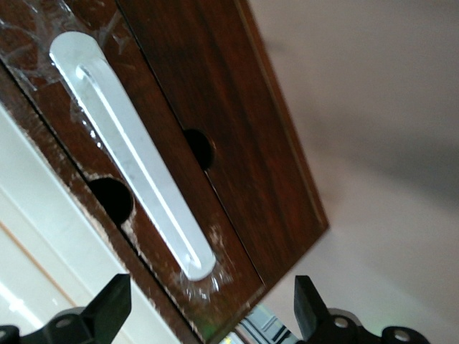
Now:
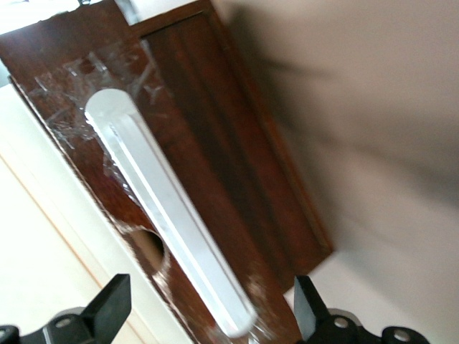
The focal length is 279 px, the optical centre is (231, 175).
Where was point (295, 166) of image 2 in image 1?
[299, 131]
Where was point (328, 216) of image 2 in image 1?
[332, 187]
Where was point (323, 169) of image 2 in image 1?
[340, 130]
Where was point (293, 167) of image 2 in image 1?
[296, 132]
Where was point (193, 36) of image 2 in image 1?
out of view
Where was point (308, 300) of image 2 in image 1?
on the gripper
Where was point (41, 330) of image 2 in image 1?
on the gripper
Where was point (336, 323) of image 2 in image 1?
on the gripper
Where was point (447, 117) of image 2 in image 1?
out of view
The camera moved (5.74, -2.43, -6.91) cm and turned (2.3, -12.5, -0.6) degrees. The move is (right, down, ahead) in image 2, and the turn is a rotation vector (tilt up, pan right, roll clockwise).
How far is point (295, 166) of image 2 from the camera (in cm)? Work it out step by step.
In image 1: (299, 131)
Lens distortion: small
Corrected for the turn = (299, 131) rotated by (-2.3, 12.5, 0.6) degrees = (368, 140)
Parallax in x = 368 - 295 = 73 px
Pixels from centre = 368 - 231 = 137 px
Depth = (focal length * move right - pixels from centre * move ahead) / parallax = (279 * 5.74 - 137 * (-6.91)) / 73 = (1601.46 - (-946.67)) / 73 = 2548.13 / 73 = 34.9 cm
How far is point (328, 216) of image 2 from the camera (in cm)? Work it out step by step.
In image 1: (332, 187)
Lens distortion: small
Corrected for the turn = (332, 187) rotated by (-2.3, 12.5, 0.6) degrees = (408, 202)
Parallax in x = 408 - 328 = 80 px
Pixels from centre = 408 - 231 = 177 px
Depth = (focal length * move right - pixels from centre * move ahead) / parallax = (279 * 5.74 - 177 * (-6.91)) / 80 = (1601.46 - (-1223.07)) / 80 = 2824.53 / 80 = 35.3 cm
